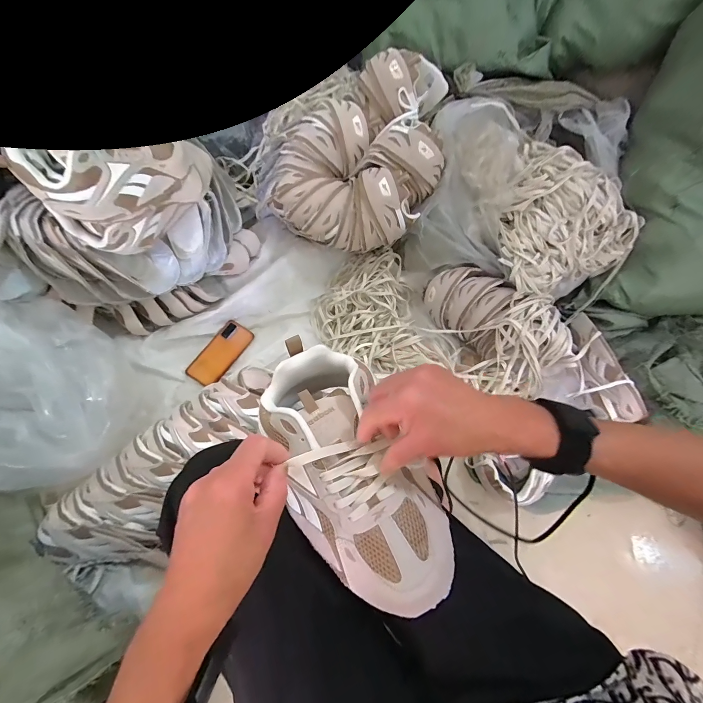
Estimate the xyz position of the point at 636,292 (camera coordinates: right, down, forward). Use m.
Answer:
(0.704, -0.146, 0.764)

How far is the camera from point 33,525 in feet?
1.678

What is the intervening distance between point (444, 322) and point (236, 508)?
0.648 metres

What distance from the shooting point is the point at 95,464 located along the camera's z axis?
1.706 ft

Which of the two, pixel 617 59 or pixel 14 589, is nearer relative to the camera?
pixel 14 589

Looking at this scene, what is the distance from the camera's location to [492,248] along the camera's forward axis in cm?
64.2

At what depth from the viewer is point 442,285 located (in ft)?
2.302

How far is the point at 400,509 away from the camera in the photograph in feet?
0.884

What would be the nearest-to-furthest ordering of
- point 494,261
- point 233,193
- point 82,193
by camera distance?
point 82,193
point 494,261
point 233,193

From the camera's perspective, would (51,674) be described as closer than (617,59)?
Yes

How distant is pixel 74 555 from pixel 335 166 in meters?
0.861

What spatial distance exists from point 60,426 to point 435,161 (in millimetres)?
807

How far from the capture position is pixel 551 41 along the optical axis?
76.2 centimetres

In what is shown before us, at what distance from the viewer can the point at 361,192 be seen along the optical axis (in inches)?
25.32

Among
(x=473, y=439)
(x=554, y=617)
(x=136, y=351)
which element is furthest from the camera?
(x=136, y=351)

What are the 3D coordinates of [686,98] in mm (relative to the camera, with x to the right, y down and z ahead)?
(632, -479, 584)

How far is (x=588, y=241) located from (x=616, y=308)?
22.2cm

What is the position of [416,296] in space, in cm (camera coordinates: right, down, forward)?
(16.4, -14.0, 78.3)

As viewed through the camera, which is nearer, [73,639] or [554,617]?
[554,617]

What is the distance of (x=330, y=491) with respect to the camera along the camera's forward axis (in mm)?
259

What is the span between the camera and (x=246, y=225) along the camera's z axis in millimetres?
830

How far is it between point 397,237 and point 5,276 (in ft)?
2.522

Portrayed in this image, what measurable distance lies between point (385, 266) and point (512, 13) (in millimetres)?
602
